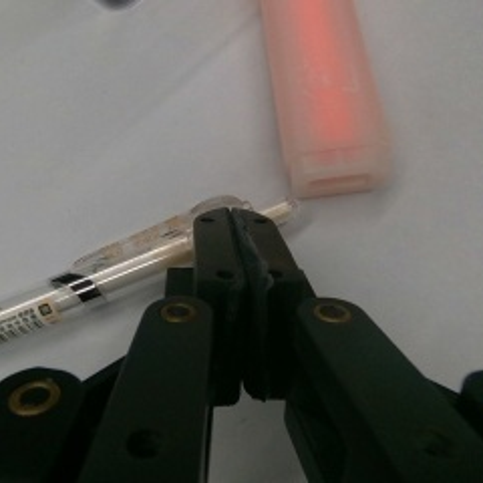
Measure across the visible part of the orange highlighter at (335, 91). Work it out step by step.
Physical size ≈ 2.6 cm
Edge pixels: (275, 102), (374, 85)
Size in pixels = √((374 − 275)² + (102 − 85)²) = 100 px
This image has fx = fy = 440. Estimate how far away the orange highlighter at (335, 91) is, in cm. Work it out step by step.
Distance from the camera = focal length × physical size ÷ size in pixels = 440 × 2.6 ÷ 100 = 11.4 cm
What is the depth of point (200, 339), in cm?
6.5
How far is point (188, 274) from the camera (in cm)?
8.9
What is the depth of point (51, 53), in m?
0.159
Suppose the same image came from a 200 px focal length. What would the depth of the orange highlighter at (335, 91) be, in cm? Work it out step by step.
Distance from the camera = focal length × physical size ÷ size in pixels = 200 × 2.6 ÷ 100 = 5.2 cm
